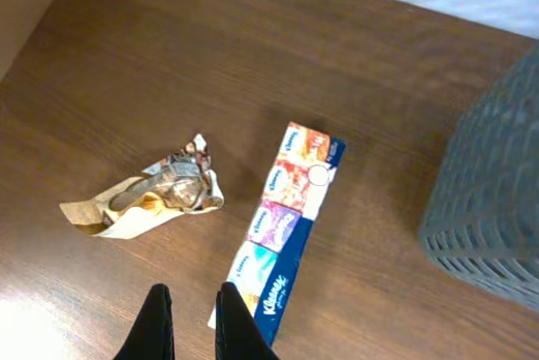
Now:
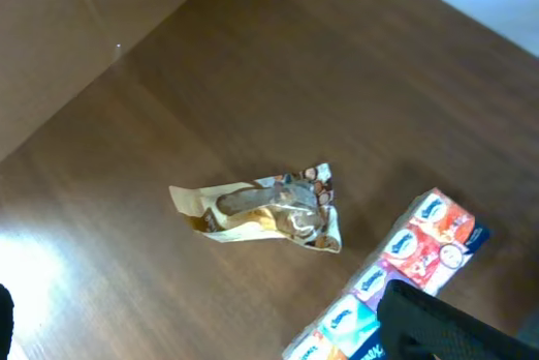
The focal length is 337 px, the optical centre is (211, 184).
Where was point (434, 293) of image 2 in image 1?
[315, 213]
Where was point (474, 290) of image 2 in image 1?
[356, 198]
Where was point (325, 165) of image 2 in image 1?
[199, 135]
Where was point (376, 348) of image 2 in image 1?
[279, 279]
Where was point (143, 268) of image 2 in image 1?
[64, 290]
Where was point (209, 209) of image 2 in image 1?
[104, 212]
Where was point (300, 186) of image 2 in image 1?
[183, 162]
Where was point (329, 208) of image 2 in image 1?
[209, 172]
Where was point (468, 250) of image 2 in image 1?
[331, 165]
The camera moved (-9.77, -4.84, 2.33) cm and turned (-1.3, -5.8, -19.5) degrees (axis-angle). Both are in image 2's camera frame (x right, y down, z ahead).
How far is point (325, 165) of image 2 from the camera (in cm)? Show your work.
Match in image 1: (199, 135)
Lens distortion: small
Corrected for the turn = (199, 135) rotated by (1.3, 5.8, 19.5) degrees = (251, 132)
Shift in x = 251 - 325 = -74 px
Pixels from centre = 251 - 211 = 40 px
Depth = (focal length * move right - pixels from centre * move ahead) / shift = (337 * (-9.77) - 40 * 2.33) / (-74) = (-3292.49 - 93.2) / (-74) = -3385.69 / (-74) = 45.8 cm
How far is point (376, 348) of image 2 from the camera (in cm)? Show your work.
Match in image 1: (279, 279)
Lens distortion: small
Corrected for the turn = (279, 279) rotated by (1.3, 5.8, 19.5) degrees = (279, 296)
Shift in x = 279 - 376 = -97 px
Pixels from centre = 279 - 211 = 68 px
Depth = (focal length * move right - pixels from centre * move ahead) / shift = (337 * (-9.77) - 68 * 2.33) / (-97) = (-3292.49 - 158.44) / (-97) = -3450.93 / (-97) = 35.6 cm
